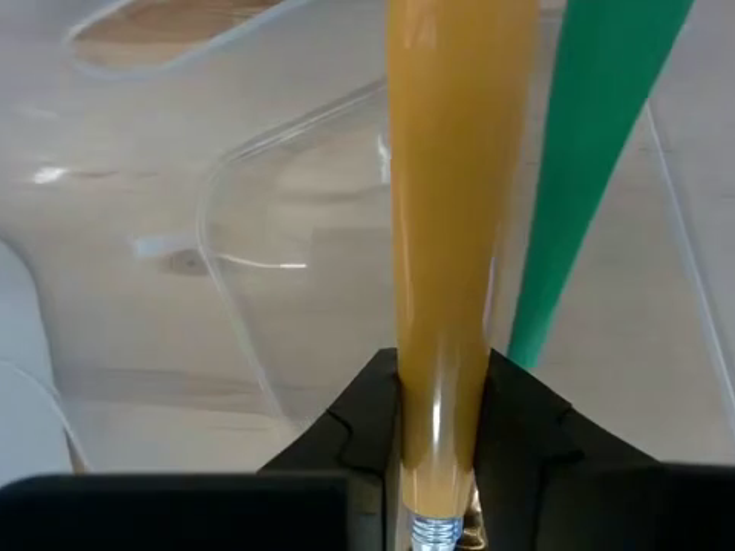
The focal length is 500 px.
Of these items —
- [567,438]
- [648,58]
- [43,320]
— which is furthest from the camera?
[43,320]

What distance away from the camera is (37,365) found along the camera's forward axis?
165 mm

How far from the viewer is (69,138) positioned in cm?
14.9

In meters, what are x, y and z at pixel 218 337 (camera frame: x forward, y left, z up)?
(0.152, 0.045, -0.019)

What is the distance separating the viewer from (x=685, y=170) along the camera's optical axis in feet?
0.37

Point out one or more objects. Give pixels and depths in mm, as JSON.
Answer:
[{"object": "long orange-yellow stick", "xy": [441, 199], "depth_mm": 69}]

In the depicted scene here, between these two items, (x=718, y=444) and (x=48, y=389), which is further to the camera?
(x=48, y=389)

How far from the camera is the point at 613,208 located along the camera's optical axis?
0.12 metres

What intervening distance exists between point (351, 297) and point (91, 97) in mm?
95

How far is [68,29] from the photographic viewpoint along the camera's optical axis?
142 mm

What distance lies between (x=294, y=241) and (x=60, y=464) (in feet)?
0.39

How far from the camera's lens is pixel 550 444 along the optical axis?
2.49 inches

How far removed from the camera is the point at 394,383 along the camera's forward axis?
85mm

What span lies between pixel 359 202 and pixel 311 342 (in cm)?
4.3

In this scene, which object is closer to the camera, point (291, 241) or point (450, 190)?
point (450, 190)

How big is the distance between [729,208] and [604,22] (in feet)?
0.17

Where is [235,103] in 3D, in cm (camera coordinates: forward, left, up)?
(13.5, 3.6, 4.7)

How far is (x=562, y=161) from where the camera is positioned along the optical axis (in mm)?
119
